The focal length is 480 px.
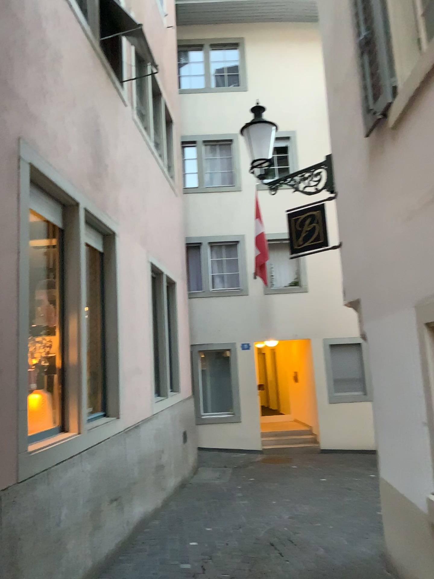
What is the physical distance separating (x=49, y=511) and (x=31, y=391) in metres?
0.96

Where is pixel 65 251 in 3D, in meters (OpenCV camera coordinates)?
(-1.34, -0.29, 4.30)

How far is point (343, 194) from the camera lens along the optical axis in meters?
4.75

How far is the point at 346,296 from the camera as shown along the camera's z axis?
4.90 metres

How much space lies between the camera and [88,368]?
14.8 ft

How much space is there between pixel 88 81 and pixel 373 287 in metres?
3.49

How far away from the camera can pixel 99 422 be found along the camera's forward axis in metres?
4.57

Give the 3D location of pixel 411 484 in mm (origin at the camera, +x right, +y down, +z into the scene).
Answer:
(1325, 1361, 3266)

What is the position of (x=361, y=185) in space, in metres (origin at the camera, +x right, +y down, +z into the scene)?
(1.28, -0.86, 4.22)

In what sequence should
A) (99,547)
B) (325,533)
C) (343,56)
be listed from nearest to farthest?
(99,547) < (343,56) < (325,533)

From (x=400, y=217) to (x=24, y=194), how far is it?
2609 mm

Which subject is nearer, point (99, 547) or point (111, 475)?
point (99, 547)

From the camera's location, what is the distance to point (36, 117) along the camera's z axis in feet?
11.9

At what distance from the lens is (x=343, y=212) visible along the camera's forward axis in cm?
475

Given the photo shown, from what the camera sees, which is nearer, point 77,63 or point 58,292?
point 58,292

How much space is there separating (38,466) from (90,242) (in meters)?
2.22

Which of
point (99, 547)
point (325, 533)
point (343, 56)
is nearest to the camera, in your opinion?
point (99, 547)

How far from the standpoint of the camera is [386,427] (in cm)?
376

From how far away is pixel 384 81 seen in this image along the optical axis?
3.23m

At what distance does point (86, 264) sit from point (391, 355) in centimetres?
284

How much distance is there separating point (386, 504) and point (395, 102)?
3.05m

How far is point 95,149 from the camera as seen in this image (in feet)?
16.1
